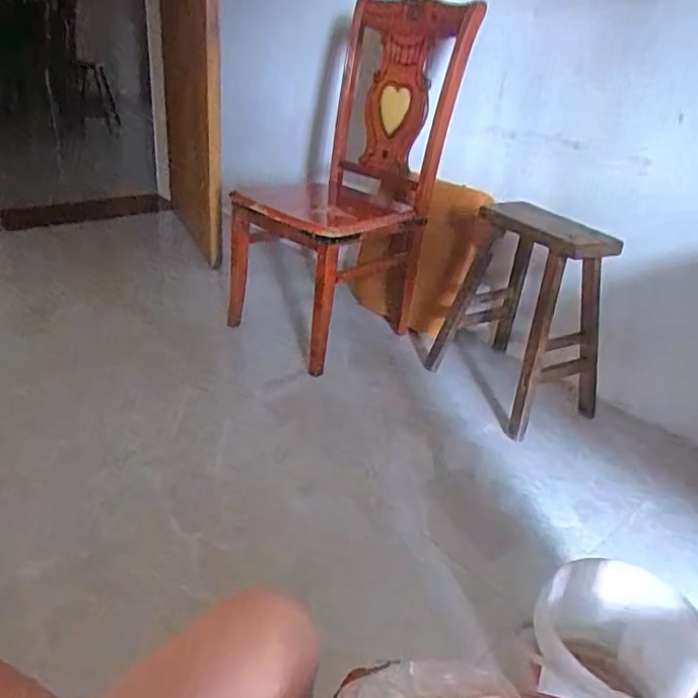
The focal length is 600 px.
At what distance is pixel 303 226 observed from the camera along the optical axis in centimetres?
164.9

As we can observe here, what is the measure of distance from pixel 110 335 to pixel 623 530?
175.8cm

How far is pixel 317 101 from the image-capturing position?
228.1 centimetres

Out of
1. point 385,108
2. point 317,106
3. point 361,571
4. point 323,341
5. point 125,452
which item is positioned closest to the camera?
point 361,571

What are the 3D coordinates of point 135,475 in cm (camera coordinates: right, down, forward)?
(-47.8, 28.3, 134.3)

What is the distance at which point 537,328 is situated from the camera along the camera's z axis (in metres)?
1.562

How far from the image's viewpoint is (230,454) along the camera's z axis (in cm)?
139.9

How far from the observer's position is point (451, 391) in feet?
5.931

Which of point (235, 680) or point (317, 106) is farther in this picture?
point (317, 106)

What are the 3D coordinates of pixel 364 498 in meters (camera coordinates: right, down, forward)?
(0.035, 0.331, 1.328)

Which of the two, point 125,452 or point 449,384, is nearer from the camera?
point 125,452

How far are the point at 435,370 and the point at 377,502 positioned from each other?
2.063 feet

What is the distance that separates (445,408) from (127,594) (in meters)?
0.964

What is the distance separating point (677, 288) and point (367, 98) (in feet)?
3.910

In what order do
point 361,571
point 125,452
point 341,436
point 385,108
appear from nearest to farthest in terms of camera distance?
point 361,571
point 125,452
point 341,436
point 385,108

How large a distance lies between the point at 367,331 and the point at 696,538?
3.592ft

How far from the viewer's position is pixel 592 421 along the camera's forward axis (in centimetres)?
170.0

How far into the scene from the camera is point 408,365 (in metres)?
1.918

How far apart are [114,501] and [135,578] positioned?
8.42 inches

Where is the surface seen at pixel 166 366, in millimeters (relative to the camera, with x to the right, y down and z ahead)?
(-581, 57, 1911)

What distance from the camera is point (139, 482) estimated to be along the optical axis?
1327mm

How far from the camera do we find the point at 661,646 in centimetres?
91.0
